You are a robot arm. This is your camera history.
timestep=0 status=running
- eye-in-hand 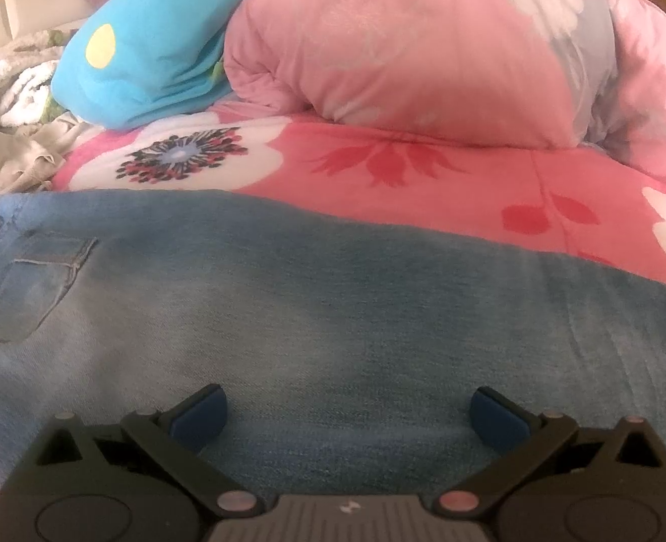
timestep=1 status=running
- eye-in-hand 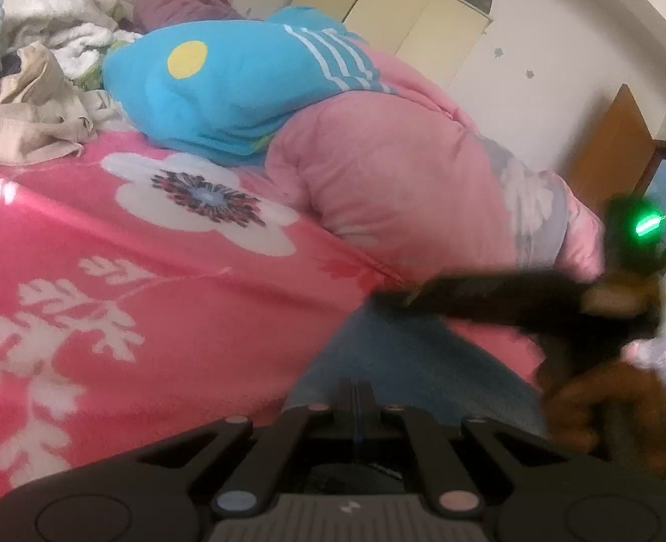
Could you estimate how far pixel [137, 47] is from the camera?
416 millimetres.
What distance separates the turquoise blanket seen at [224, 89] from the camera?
408 millimetres.
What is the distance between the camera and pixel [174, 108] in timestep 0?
402 millimetres.
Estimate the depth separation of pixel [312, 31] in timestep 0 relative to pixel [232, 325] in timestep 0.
142 millimetres.
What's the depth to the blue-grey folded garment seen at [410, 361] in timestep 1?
222 millimetres.
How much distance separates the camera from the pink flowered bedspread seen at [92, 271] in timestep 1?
191 millimetres.
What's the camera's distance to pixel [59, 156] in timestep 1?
293 millimetres.
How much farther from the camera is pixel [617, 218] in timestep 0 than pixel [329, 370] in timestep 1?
100 millimetres.
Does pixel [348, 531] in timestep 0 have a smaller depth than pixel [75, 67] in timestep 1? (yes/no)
Yes.
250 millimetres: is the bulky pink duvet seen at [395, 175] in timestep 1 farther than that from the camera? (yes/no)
Yes.
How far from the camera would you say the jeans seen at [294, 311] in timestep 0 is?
173 millimetres.
